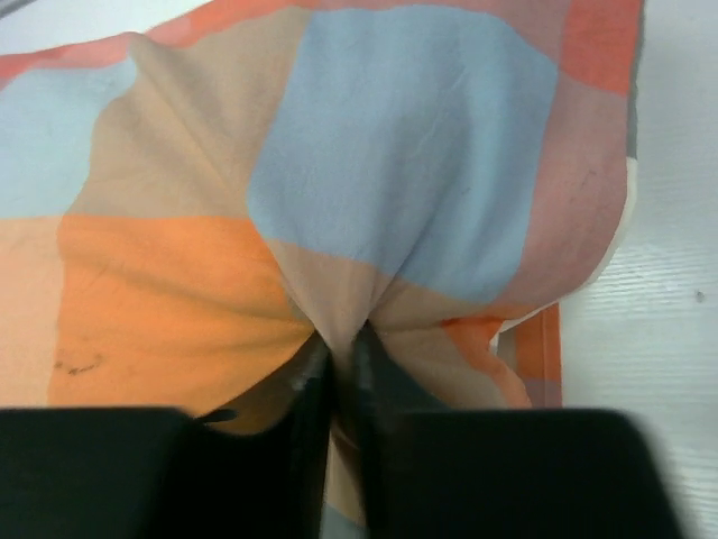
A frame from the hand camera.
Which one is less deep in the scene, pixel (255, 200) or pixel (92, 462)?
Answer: pixel (92, 462)
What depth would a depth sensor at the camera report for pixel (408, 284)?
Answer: 14 cm
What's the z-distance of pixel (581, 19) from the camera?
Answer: 17 cm
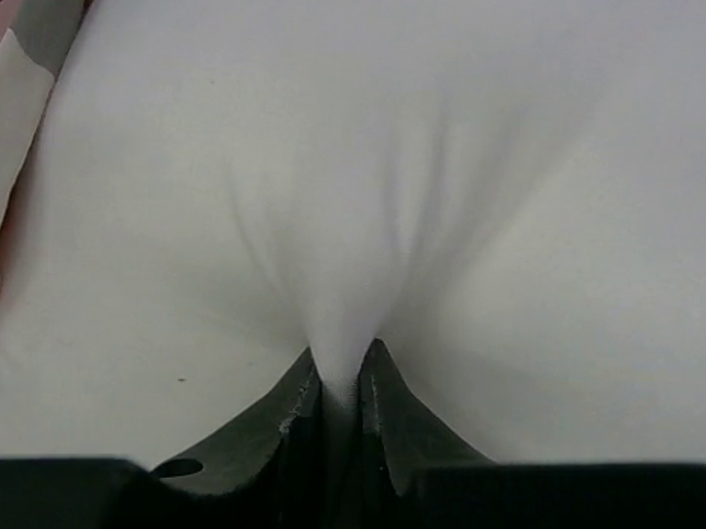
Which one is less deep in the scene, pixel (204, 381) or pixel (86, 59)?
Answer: pixel (204, 381)
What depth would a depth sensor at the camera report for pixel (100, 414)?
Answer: 17 cm
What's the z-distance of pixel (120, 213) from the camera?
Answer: 19 cm
